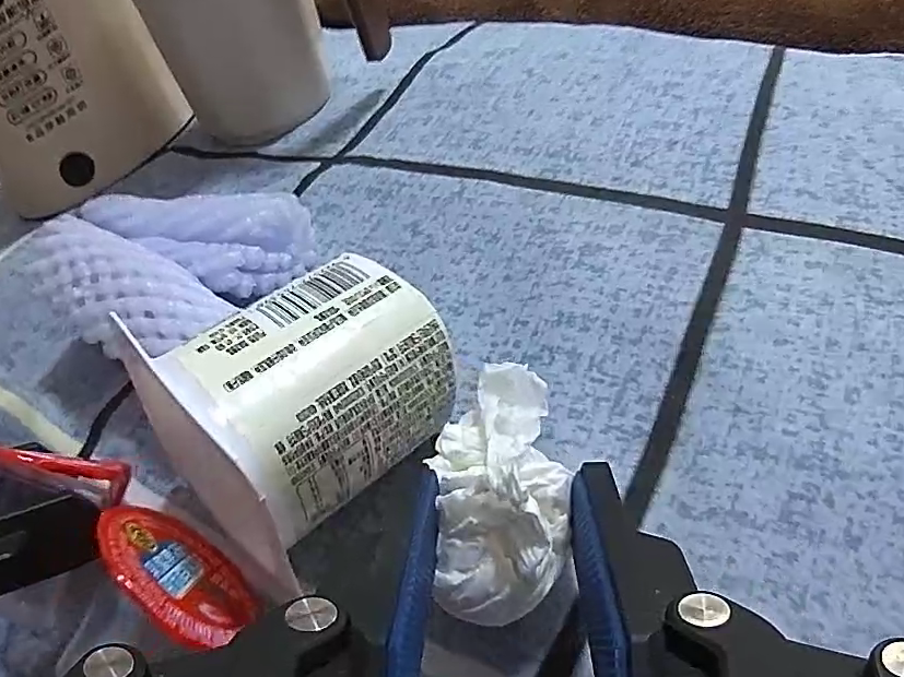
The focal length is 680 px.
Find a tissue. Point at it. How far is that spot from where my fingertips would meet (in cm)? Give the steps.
Where the fingertips would meet: at (504, 505), depth ≈ 12.9 cm
Tissue: at (505, 494), depth ≈ 11.1 cm
Forward = object depth − fingertip depth = 11.1 − 12.9 = -1.8 cm
Right of the fingertips ≈ 0.0 cm
Down from the fingertips ≈ -0.7 cm
Total distance = √(forward² + right² + down²) = √((-1.8)² + 0.0² + (-0.7)²) = 1.9 cm
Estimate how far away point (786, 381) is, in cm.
15.9
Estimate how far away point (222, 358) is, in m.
0.125
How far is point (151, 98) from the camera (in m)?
0.316
